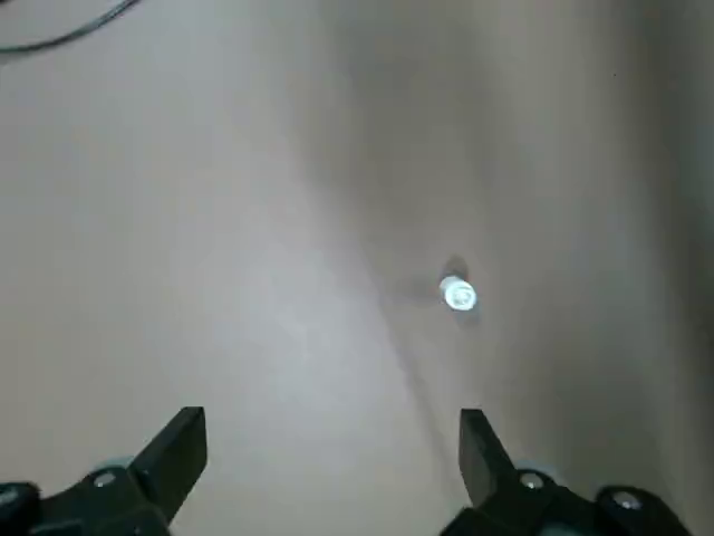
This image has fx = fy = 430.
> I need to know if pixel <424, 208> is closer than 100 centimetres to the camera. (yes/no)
Yes
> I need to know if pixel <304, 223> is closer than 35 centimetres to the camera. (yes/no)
No
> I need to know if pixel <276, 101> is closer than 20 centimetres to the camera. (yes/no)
No
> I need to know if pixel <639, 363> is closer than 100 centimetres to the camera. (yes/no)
Yes
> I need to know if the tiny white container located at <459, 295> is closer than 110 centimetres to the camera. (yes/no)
Yes
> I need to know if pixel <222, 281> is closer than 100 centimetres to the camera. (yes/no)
Yes
